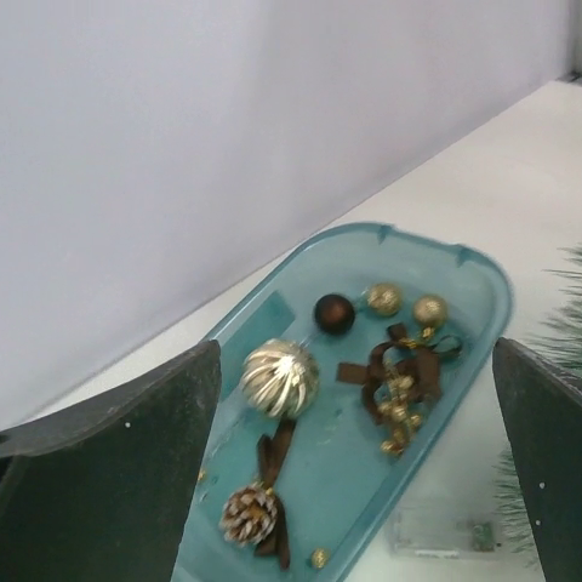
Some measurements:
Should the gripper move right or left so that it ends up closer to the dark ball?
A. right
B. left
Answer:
B. left
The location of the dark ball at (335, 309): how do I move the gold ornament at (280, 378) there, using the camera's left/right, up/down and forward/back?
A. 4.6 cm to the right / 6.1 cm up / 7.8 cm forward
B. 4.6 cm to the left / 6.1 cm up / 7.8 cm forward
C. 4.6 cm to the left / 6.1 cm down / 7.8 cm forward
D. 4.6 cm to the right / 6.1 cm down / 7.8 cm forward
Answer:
A. 4.6 cm to the right / 6.1 cm up / 7.8 cm forward
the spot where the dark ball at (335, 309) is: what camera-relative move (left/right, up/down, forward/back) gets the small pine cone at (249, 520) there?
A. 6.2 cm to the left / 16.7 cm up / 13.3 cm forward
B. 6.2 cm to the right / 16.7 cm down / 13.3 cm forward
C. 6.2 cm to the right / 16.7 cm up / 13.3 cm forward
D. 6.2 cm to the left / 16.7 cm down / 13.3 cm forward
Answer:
C. 6.2 cm to the right / 16.7 cm up / 13.3 cm forward
